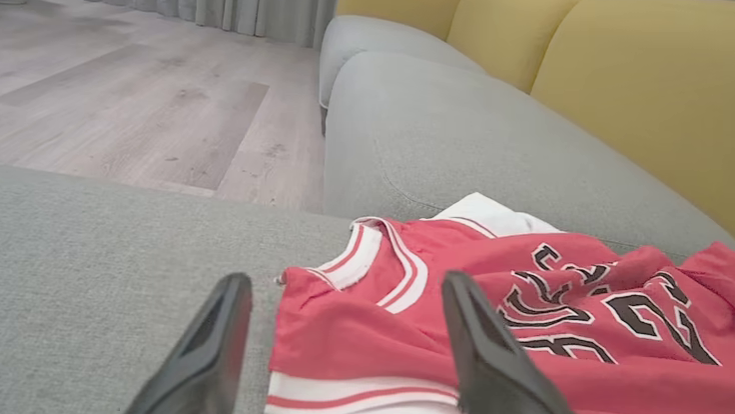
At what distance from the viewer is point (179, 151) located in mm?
1363

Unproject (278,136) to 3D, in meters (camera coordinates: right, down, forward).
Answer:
(-0.301, -0.236, 1.662)

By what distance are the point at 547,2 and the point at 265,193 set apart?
1.131 meters

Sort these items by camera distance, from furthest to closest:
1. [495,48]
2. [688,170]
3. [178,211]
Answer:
1. [495,48]
2. [688,170]
3. [178,211]

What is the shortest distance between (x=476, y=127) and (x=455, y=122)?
0.120ft

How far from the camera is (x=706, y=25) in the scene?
974 mm

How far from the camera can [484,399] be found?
81 mm

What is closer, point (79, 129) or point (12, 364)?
point (12, 364)

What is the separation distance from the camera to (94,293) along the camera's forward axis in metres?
0.234

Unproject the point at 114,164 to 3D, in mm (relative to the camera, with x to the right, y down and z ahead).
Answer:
(-630, -106, 1196)

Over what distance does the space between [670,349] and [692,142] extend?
0.778 meters

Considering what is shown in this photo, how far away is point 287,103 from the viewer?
6.730ft

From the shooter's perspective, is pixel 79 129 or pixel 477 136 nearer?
pixel 477 136

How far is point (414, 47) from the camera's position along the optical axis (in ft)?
5.852

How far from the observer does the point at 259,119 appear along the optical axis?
1770 millimetres

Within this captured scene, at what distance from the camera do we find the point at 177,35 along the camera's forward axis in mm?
2767

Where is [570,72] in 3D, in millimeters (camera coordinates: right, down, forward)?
(562, -370, 1407)

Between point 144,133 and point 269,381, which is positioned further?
point 144,133

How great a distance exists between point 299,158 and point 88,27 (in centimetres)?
170.9

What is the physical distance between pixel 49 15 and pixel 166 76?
1.118 m

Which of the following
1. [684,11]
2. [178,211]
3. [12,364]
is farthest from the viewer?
[684,11]

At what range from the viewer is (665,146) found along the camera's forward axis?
3.199ft

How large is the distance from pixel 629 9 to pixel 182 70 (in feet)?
5.576
